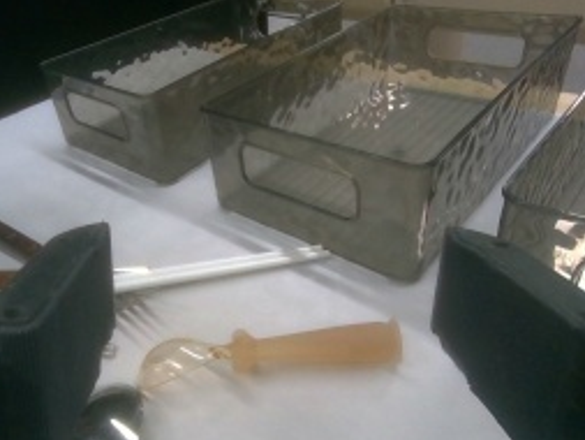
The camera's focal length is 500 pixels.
Compute the depth of point column 516, row 279 in camera coordinates.
(A) 11.9 cm
(B) 7.2 cm
(C) 32.2 cm
(D) 19.6 cm
Answer:
(B) 7.2 cm
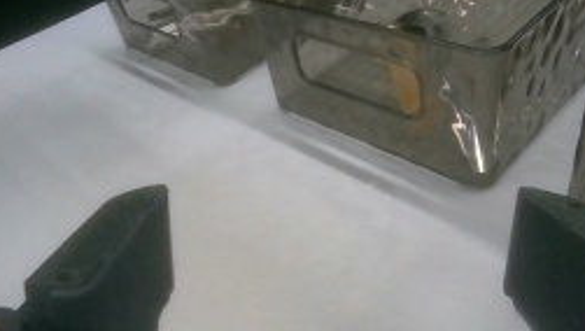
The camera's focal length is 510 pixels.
Compute the depth of point column 411, row 152 in camera coordinates.
(A) 53.6 cm
(B) 26.4 cm
(C) 6.4 cm
(D) 13.0 cm
Answer:
(B) 26.4 cm
